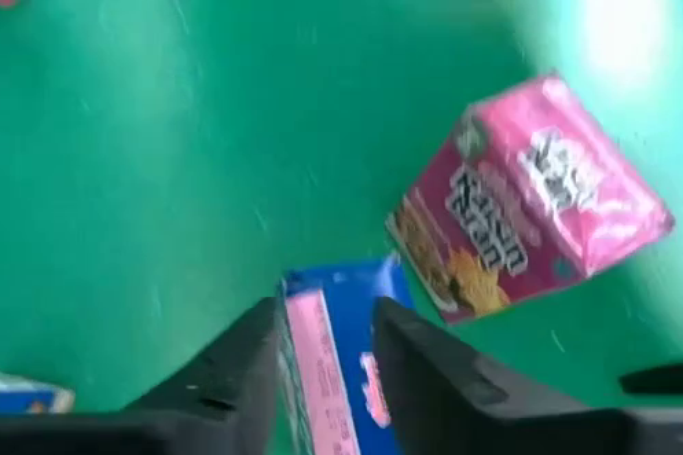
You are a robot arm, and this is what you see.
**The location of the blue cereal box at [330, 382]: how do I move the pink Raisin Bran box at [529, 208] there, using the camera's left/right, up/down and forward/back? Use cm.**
7.2 to the left; 5.1 down; 3.0 back

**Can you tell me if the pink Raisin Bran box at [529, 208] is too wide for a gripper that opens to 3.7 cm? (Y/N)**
Y

